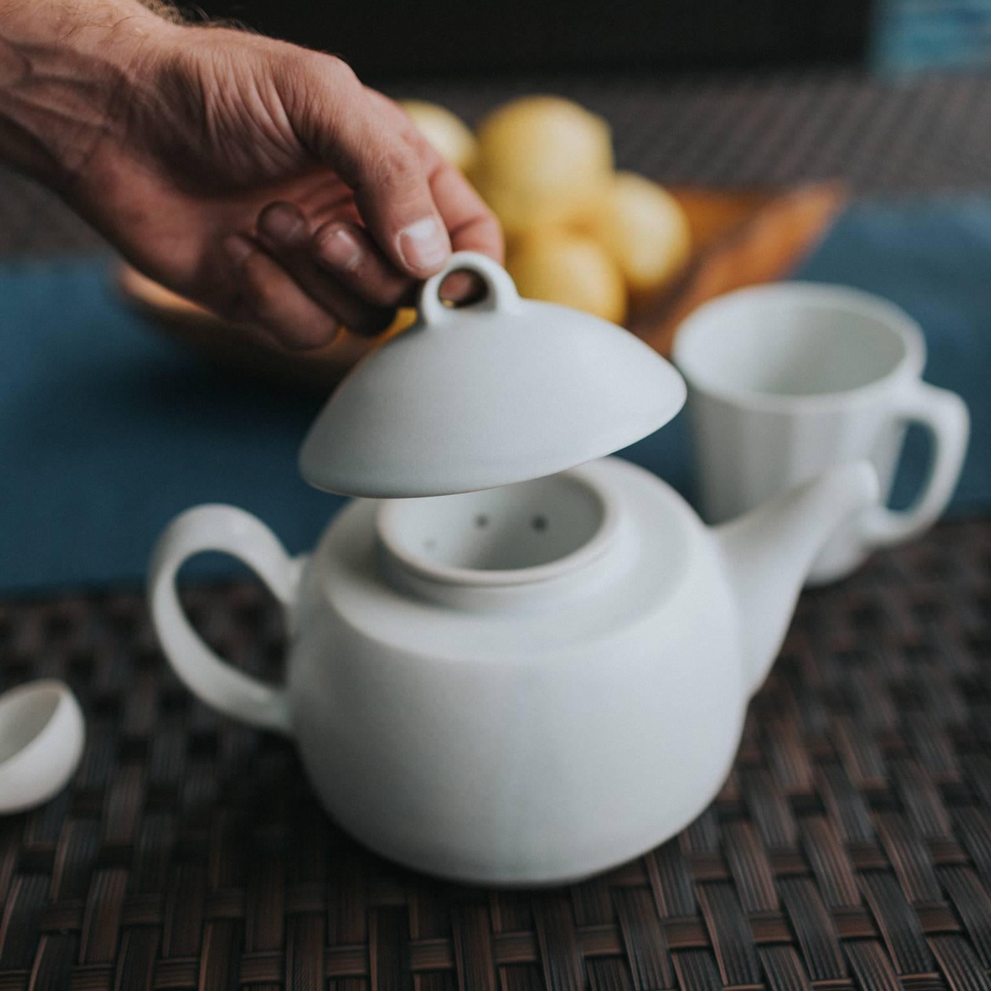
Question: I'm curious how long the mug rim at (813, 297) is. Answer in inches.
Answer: 3.8 in

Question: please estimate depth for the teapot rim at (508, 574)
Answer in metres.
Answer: 0.475 m

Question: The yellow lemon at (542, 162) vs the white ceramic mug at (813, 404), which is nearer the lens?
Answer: The white ceramic mug

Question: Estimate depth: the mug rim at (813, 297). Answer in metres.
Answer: 0.666 m

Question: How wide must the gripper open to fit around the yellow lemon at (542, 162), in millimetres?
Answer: 62 mm

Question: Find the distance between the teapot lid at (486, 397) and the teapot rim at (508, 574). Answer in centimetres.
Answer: 5.3 cm

